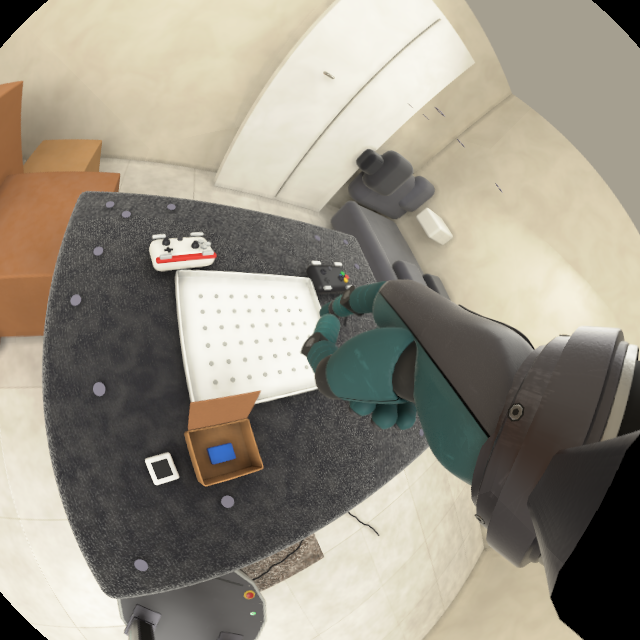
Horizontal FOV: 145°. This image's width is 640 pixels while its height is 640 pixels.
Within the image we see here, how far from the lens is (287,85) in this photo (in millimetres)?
1179

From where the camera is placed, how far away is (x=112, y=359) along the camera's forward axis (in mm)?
394

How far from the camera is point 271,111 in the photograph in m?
1.35

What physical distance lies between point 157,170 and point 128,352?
1.92m

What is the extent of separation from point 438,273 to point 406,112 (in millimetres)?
1692

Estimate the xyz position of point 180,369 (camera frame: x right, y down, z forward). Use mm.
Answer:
(-302, 107, 484)

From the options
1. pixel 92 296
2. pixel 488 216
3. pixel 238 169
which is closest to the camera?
pixel 92 296

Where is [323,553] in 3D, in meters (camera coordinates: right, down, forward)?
(0.020, 1.344, 1.018)

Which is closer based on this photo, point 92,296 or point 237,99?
point 92,296

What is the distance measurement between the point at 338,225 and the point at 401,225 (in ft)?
3.04

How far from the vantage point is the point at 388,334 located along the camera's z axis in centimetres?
8.7

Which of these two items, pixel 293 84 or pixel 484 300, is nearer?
pixel 293 84

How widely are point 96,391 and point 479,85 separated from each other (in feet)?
11.30

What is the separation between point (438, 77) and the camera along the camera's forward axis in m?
1.21

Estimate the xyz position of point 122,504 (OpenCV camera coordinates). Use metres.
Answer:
(-0.368, 0.344, 0.277)

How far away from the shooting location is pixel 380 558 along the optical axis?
116.1 cm

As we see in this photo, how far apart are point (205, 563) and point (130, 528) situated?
165 millimetres

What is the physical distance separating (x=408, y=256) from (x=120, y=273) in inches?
104.84

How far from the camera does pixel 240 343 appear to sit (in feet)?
1.96

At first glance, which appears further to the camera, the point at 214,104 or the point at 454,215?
the point at 454,215

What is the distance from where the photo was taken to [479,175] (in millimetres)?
2024

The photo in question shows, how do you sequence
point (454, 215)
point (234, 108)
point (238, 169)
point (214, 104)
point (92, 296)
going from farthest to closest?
point (454, 215)
point (238, 169)
point (234, 108)
point (214, 104)
point (92, 296)

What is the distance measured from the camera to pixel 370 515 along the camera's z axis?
131.2 cm
